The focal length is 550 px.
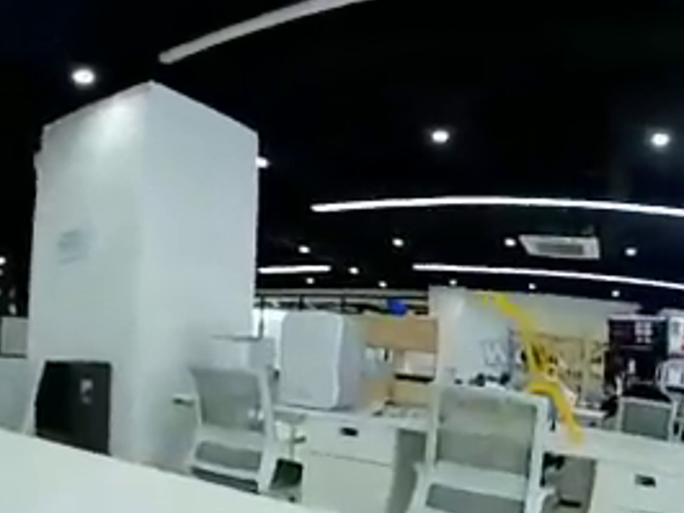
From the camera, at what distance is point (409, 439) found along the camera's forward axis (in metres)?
2.060

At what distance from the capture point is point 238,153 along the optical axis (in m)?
3.475

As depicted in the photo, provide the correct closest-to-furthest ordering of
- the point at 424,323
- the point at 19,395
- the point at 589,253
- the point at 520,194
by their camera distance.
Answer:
the point at 19,395 < the point at 424,323 < the point at 520,194 < the point at 589,253

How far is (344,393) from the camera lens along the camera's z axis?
2.259m

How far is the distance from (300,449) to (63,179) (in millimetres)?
2236

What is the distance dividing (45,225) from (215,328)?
129.5cm

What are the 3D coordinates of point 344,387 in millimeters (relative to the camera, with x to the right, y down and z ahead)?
(16, 547, 2260)

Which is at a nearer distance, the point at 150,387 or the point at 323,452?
the point at 323,452

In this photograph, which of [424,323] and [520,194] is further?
[520,194]

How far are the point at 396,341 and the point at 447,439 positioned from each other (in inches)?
36.37

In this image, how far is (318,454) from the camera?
211.2 cm

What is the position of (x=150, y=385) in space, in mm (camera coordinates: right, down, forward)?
(-988, 663, 2644)

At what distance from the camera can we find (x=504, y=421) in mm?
1845

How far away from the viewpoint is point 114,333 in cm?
268.5

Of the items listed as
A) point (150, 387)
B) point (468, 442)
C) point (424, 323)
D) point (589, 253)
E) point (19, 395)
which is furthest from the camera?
point (589, 253)

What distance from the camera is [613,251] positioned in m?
6.080

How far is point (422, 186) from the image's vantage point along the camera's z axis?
203.32 inches

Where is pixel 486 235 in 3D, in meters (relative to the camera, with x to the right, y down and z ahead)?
(1.618, -0.302, 5.982)

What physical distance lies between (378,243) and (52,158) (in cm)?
344.9

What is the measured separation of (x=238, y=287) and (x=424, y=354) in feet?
3.944

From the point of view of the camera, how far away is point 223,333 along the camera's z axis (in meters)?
3.169

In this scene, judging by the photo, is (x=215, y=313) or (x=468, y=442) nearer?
(x=468, y=442)

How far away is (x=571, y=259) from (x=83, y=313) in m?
5.390
